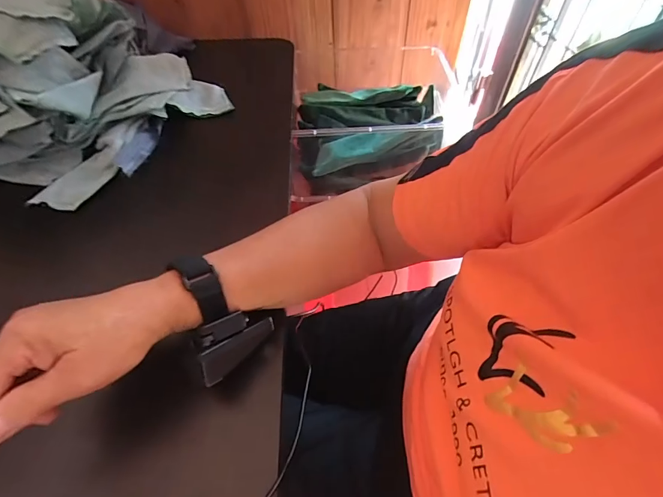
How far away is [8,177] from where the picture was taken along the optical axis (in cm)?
47.0

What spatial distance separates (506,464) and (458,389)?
0.054 m

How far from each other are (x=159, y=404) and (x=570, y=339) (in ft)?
1.358

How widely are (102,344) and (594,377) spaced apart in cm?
28.6

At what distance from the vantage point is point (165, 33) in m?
0.579

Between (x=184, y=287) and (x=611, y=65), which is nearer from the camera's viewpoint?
(x=611, y=65)

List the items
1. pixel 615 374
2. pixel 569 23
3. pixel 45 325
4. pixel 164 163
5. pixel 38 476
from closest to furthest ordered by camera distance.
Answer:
1. pixel 615 374
2. pixel 45 325
3. pixel 38 476
4. pixel 164 163
5. pixel 569 23

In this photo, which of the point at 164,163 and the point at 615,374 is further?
the point at 164,163

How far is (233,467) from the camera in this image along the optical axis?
17.51 inches

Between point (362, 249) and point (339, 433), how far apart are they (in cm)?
25.5

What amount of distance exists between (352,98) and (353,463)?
1.975 feet

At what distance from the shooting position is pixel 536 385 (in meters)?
0.206

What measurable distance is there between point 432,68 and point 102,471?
3.406ft

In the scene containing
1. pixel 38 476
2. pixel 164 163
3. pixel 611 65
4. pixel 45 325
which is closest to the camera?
pixel 611 65

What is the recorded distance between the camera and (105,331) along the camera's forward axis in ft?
0.869

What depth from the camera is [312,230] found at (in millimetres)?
355

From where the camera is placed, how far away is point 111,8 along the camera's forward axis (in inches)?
17.39

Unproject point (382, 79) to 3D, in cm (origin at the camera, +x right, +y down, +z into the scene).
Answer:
(13.0, -42.3, 95.1)

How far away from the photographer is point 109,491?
40.3cm

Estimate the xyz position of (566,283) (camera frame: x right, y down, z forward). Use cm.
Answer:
(12.7, 1.9, 20.0)

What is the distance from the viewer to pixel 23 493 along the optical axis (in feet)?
1.225

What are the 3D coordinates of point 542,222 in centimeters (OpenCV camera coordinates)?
(12.7, -1.6, 22.3)

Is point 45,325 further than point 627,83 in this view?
Yes
